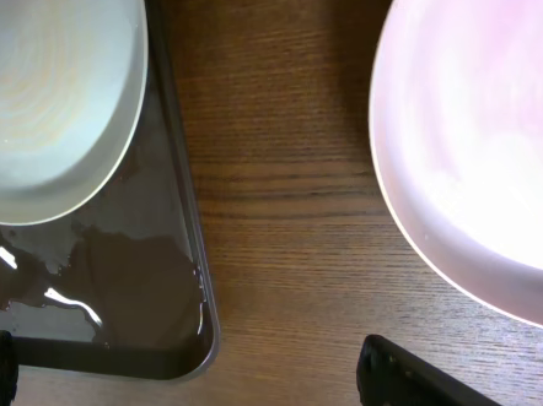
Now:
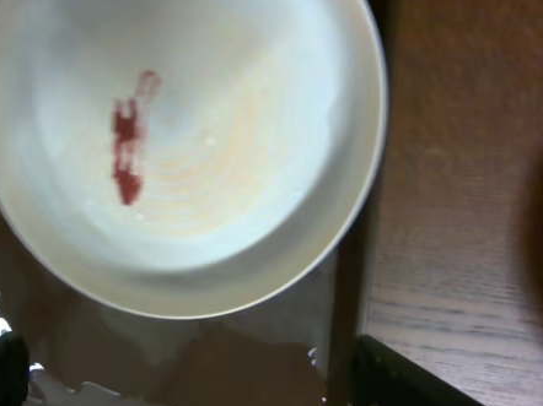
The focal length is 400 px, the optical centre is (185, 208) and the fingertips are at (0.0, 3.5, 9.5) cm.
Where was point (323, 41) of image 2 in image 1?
out of view
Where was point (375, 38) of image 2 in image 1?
out of view
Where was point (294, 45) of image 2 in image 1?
out of view
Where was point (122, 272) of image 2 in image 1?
[4, 192]
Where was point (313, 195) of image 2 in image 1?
[129, 84]
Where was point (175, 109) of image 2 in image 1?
out of view
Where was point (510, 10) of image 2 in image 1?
out of view
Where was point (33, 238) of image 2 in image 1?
out of view
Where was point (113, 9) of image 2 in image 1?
out of view
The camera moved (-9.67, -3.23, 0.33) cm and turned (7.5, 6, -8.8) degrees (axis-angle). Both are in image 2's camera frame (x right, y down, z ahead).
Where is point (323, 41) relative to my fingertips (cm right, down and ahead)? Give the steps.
Match in image 1: out of view, so can't triangulate
Depth by eye ≈ 16.3 cm
Right of the camera = (x − centre x) × depth ÷ focal length = (323 − 185) × 16.3 ÷ 400 = 5.6 cm
Down from the camera = (y − centre y) × depth ÷ focal length = (41 − 208) × 16.3 ÷ 400 = -6.8 cm
From the fingertips = (right, down, depth) − fingertips = (5.6, -6.8, 16.3) − (0.0, 3.5, 9.5) = (5.6, -10.3, 6.8) cm
Between the fingers? no
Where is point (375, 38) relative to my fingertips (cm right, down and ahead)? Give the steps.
Match in image 1: out of view, so can't triangulate
Depth by eye ≈ 14.8 cm
Right of the camera = (x − centre x) × depth ÷ focal length = (375 − 185) × 14.8 ÷ 400 = 7.0 cm
Down from the camera = (y − centre y) × depth ÷ focal length = (38 − 208) × 14.8 ÷ 400 = -6.3 cm
From the fingertips = (right, down, depth) − fingertips = (7.0, -6.3, 14.8) − (0.0, 3.5, 9.5) = (7.0, -9.8, 5.3) cm
Between the fingers? no
